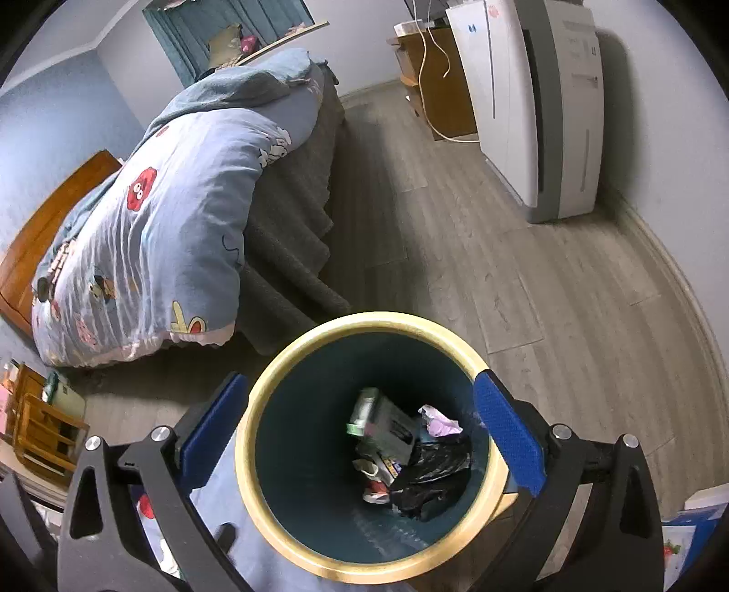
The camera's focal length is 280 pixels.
Does the point at (555, 372) fall at a range of less than 37 inches from the camera? True or false?
True.
How far from the point at (182, 208) is the point at (555, 372)? Reply in plain English.
I'd say 24.0 inches.
How much farther from the viewer is the point at (572, 203) than the point at (182, 208)? Reply in plain English.
Around 11.6 inches deeper.
Camera distance of the point at (180, 388)? Reply in plain English.
27.6 inches from the camera.
depth of the point at (240, 466)
Reply in plain English.
It's about 9.0 inches away.
Depth check: is the point at (433, 447) in front of the point at (175, 197) from the camera's point of view? True or false?
False.
If you measured straight from the point at (180, 388) to the point at (433, 447) with a ruler, what would you get? Reply in plain English.
~29.4 inches
Kindly provide the distance between the point at (175, 197) and the point at (240, 466). Reply in plain English.
Looks like 11.8 inches.
